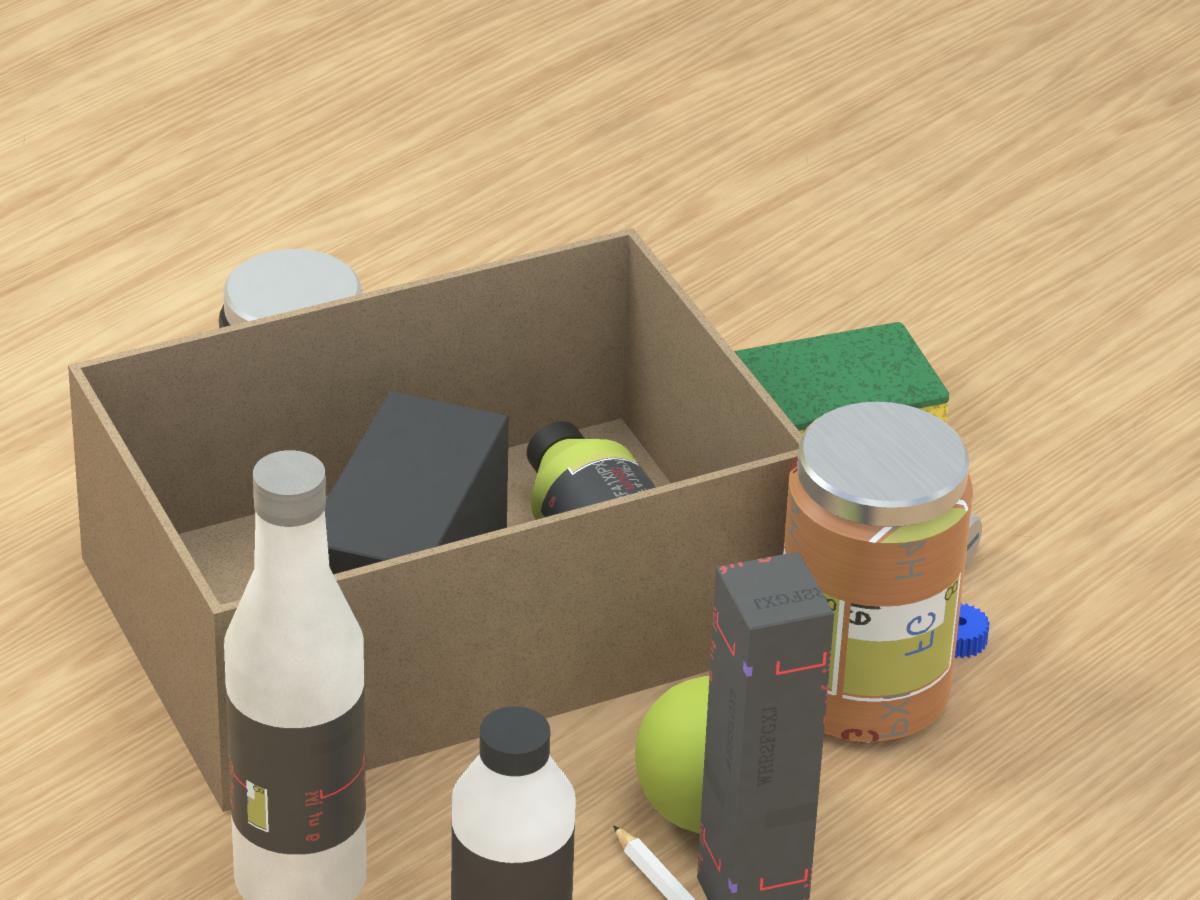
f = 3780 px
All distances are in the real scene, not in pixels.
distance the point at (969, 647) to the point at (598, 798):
0.2 m
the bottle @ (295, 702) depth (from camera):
1.6 m
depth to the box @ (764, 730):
1.6 m
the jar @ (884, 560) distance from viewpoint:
1.7 m
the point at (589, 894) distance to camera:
1.7 m
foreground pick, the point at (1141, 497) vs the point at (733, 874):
the point at (733, 874)
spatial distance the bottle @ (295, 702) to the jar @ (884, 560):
0.3 m
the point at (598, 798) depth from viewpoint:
1.8 m
